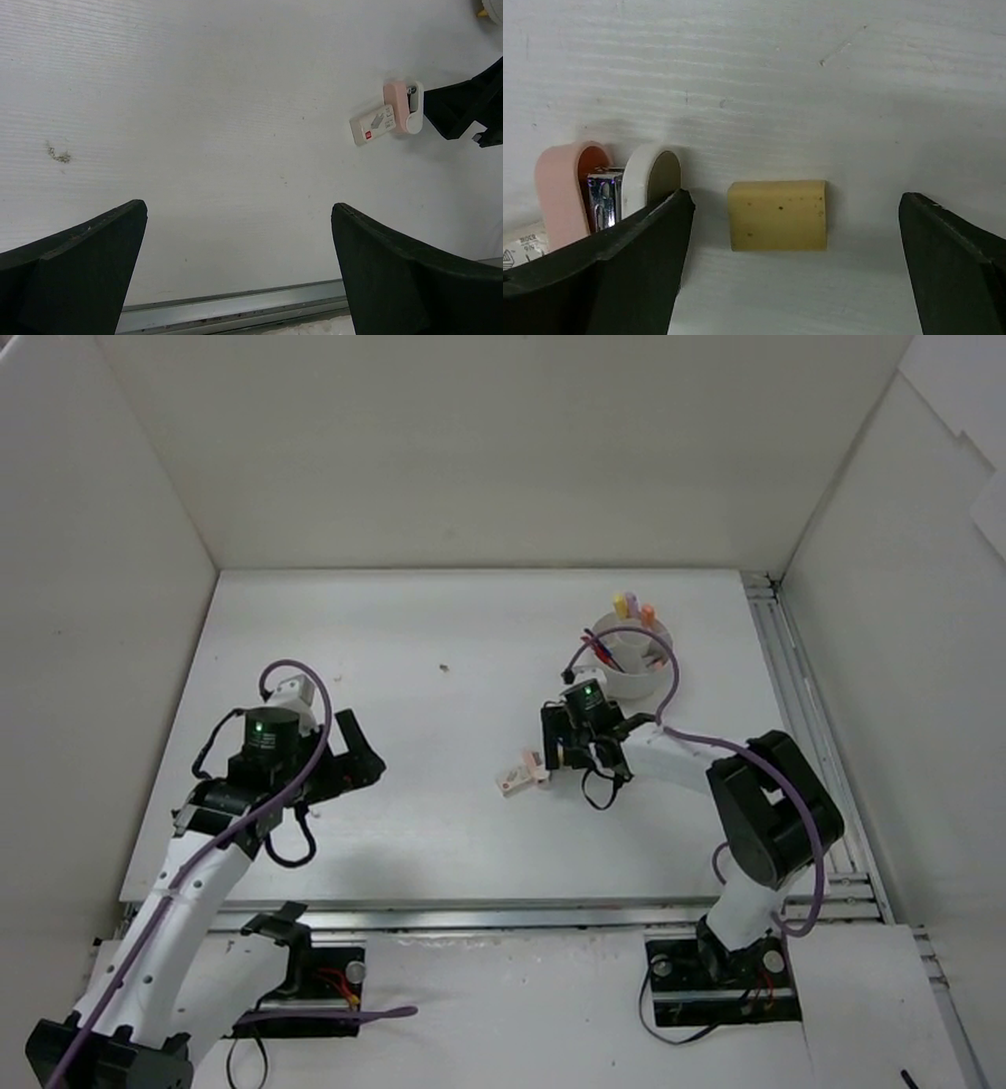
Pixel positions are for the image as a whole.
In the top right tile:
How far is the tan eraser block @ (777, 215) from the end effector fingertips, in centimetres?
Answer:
~0.8 centimetres
